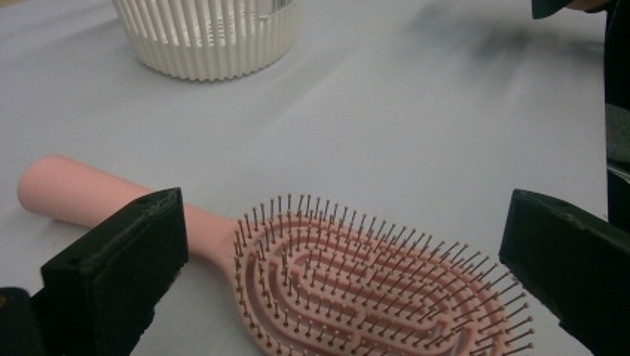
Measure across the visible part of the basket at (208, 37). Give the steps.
Real span ~ 13.0 cm
Edge pixels: (130, 40), (294, 40)
Apparent span = 294 - 130 = 164 px
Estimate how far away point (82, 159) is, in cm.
19.3
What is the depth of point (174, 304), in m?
0.148
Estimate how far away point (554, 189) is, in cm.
22.1
